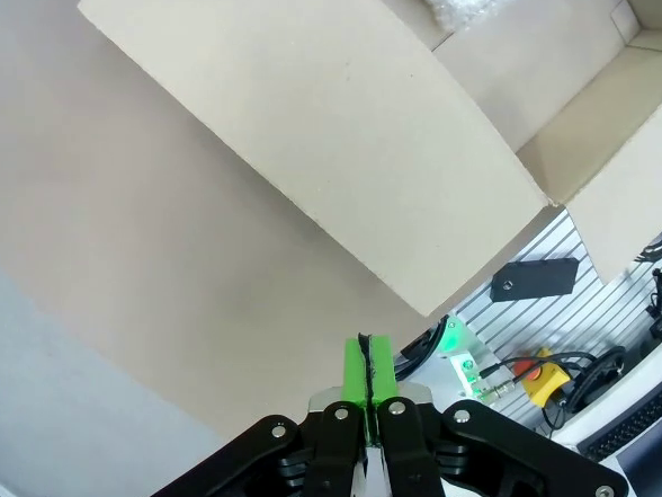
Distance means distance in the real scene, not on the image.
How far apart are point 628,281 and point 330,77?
27.01 inches

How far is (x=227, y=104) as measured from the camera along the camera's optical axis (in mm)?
220

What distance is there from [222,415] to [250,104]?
0.404 meters

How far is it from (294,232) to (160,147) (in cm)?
14.8

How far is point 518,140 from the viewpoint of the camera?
0.348 m

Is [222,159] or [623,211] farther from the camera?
[222,159]

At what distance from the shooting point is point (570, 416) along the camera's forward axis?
68.3 cm

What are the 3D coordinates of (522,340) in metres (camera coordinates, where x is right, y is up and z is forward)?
(0.330, -0.160, 0.639)

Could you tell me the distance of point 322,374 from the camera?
45.6 centimetres

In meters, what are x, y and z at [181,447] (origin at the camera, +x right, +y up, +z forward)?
(-0.608, -0.807, 1.446)

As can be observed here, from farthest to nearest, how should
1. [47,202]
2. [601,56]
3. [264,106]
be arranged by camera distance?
1. [47,202]
2. [601,56]
3. [264,106]

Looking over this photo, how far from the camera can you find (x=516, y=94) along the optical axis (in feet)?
1.081

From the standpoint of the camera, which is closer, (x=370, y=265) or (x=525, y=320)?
(x=370, y=265)

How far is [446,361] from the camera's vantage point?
59.9 centimetres

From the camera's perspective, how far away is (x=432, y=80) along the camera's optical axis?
231 mm

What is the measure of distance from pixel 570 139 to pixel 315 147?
0.751 feet

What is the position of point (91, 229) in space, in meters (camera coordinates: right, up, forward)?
(-0.244, 0.019, 0.368)

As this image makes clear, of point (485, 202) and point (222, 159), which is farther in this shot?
point (222, 159)

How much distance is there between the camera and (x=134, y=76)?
1.019ft

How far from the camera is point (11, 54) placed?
0.283 m

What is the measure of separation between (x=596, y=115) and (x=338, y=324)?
327 millimetres

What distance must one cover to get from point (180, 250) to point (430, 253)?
24.2cm

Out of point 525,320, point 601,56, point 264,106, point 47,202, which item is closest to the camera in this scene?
point 264,106
